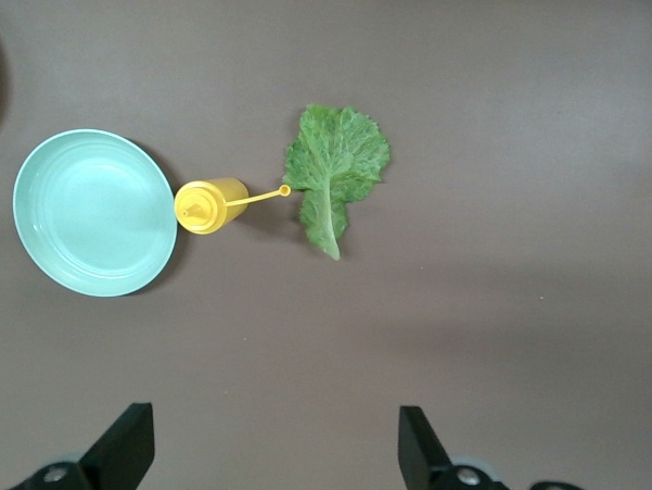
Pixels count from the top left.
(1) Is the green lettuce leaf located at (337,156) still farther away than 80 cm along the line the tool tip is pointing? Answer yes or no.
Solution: no
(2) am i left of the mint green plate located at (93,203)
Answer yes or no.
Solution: no
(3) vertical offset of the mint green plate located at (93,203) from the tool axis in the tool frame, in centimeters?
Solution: For the arm to point straight at the mint green plate located at (93,203), its up/down shift in the gripper's frame is 9.1 cm up.
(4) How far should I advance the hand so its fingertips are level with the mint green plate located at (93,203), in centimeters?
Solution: Measured along the approach axis, the fingertips are short of the mint green plate located at (93,203) by 36.2 cm.
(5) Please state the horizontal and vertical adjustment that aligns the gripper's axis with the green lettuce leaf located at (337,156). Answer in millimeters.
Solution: To line the gripper up with the green lettuce leaf located at (337,156) in its own frame, it should move 48 mm to the right and 142 mm up.
